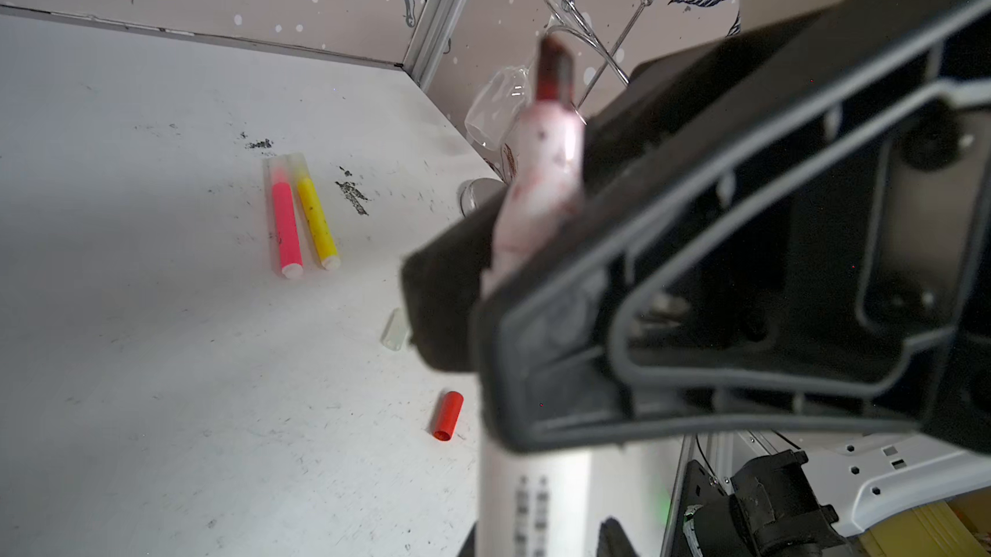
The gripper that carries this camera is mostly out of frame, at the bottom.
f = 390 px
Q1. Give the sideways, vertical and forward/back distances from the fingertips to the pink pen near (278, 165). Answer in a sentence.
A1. Go 25.9 cm left, 3.7 cm up and 33.9 cm forward.

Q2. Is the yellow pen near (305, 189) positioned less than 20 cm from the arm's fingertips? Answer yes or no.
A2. no

